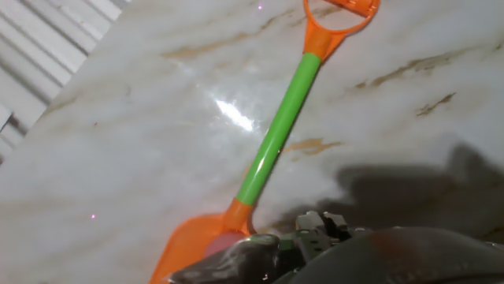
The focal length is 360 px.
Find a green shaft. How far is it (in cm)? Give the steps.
Position in the image: (279, 130)
Edges: (244, 203), (314, 55)
Apparent size = √((314 - 244)² + (203 - 55)²) = 164 px
Physical size ≈ 16.5 cm
Distance = focal length · physical size / apparent size = 360 · 16.5 / 164 = 36.2 cm
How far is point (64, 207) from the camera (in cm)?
39.7
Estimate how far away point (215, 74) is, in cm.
38.5
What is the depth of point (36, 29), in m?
0.40
